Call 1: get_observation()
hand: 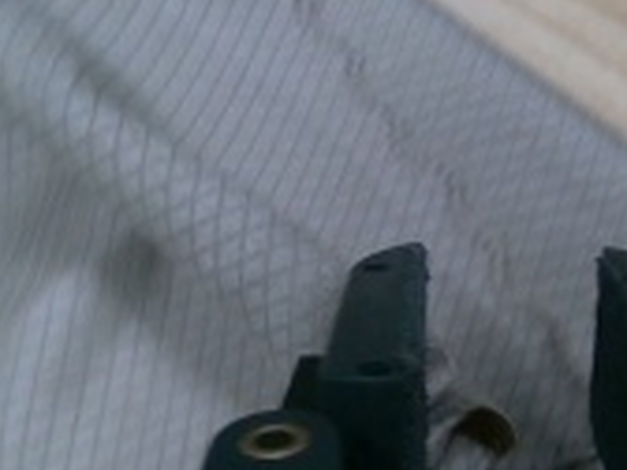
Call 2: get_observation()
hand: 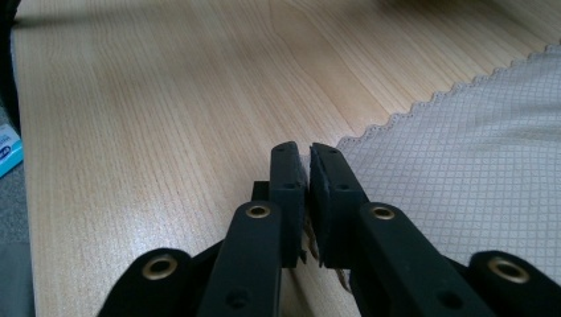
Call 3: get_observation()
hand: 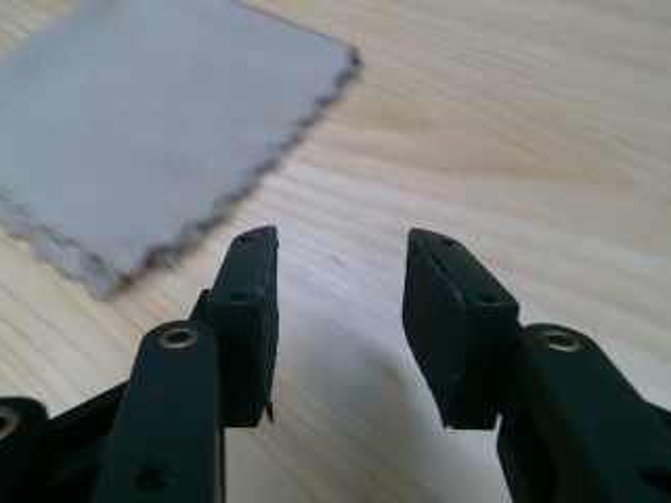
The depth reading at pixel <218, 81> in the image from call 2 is 5.5 inches.
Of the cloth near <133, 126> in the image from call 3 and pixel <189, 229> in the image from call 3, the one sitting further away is the cloth near <133, 126> in the image from call 3.
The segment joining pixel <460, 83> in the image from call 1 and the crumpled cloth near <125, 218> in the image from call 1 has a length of 2.1 inches.
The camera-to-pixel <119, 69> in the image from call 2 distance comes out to 5.6 inches.
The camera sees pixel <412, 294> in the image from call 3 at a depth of 3.6 inches.
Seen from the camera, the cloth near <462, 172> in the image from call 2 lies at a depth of 4.7 inches.
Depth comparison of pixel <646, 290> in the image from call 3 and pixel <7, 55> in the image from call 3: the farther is pixel <7, 55> in the image from call 3.
